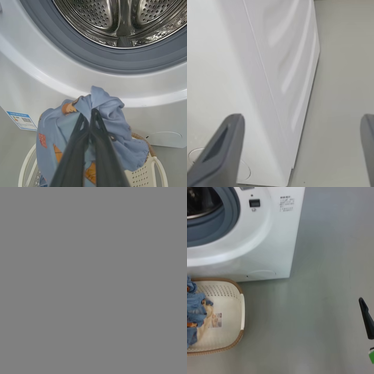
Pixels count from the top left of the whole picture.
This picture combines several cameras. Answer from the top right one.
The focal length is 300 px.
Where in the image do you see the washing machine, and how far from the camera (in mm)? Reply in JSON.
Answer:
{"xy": [197, 10], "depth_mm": 278}

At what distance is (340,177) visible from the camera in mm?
504

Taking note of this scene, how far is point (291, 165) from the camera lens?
0.517m

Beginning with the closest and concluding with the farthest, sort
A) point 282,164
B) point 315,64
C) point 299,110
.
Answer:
point 282,164 < point 299,110 < point 315,64

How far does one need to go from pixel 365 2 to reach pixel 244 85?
717 millimetres

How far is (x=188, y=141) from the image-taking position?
1.478 ft

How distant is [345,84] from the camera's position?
2.186 ft

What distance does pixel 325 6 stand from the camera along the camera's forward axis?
0.947m

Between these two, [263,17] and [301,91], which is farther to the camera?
[301,91]

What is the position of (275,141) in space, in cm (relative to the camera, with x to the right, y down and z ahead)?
(-0.7, 6.9, 43.4)

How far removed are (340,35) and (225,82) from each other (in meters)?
0.546

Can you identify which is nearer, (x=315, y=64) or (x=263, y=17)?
(x=263, y=17)

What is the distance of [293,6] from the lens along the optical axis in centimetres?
50.5

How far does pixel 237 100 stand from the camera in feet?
1.164

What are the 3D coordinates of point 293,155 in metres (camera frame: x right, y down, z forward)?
(0.023, 0.107, 0.525)

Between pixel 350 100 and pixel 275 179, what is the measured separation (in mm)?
249

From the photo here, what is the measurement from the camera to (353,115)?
0.598 meters

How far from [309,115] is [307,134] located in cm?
4.9
